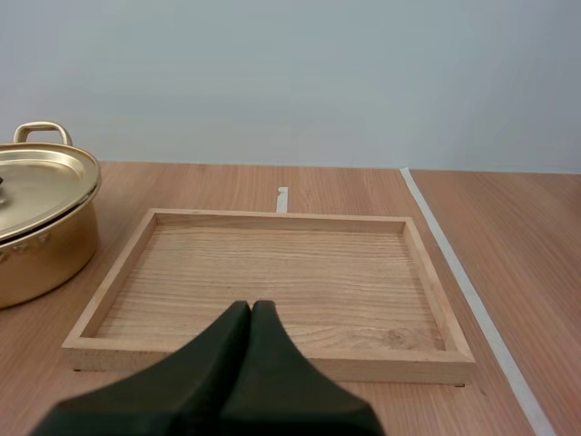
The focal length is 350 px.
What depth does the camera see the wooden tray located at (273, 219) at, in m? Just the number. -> 0.343
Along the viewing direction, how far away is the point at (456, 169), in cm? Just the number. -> 47.9
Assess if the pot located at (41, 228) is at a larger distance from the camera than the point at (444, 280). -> No
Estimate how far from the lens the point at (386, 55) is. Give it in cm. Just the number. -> 39.7
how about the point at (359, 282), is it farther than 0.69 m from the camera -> No
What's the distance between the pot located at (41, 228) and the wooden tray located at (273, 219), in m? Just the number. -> 0.186
